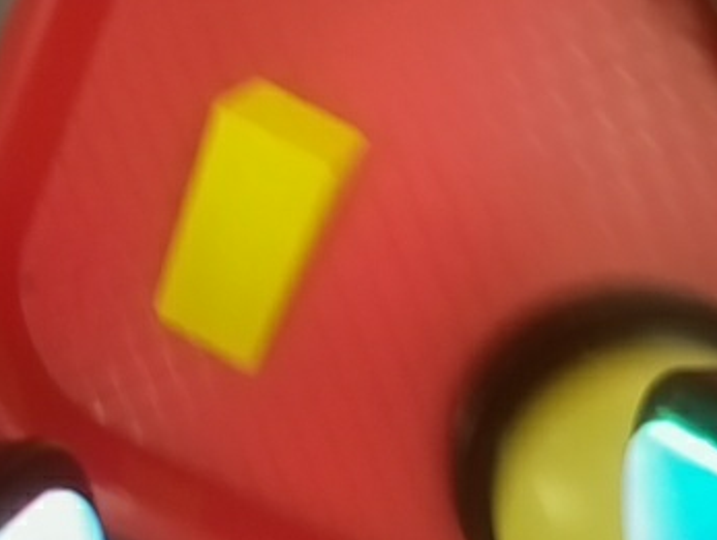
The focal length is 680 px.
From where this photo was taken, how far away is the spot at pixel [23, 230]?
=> ~0.173 m
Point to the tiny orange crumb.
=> can't see any tiny orange crumb
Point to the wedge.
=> [257, 218]
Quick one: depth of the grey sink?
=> not in this picture
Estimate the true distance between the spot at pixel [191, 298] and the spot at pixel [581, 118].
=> ~0.102 m
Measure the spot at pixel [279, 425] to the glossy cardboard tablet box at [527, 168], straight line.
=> not found
